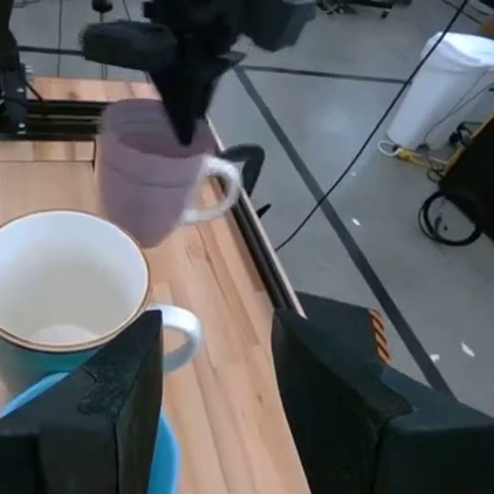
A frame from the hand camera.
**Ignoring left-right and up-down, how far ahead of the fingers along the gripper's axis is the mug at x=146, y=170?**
Approximately 9.0 in.

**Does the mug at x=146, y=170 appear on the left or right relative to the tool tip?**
Left.

